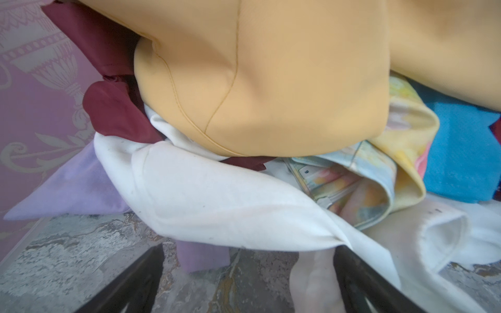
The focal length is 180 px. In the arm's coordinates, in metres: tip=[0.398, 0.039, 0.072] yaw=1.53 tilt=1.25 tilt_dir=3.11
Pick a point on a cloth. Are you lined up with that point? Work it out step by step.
Cloth: at (444, 34)
Where the gripper would land if lowered vertically: (248, 281)
Offset right in the image ~ 0.121 m
Offset up in the image ~ 0.093 m
Image right, in the arm's axes = (cos(yaw), sin(yaw)) = (cos(1.53), sin(1.53)) = (0.041, 0.999)
Image up, in the arm's axes = (-sin(yaw), cos(yaw)) = (-0.999, 0.041)
Move = offset right * image right + offset up * image up = 0.121 * (0.041, 0.999) + 0.093 * (-0.999, 0.041) = (-0.088, 0.125) m
Target = tip + move = (0.398, 0.039) + (-0.088, 0.125) = (0.310, 0.164) m
Distance to move = sqrt((-0.088)**2 + 0.125**2) = 0.153 m
Lined up (within 0.02 m)? 0.153 >= 0.02, so no
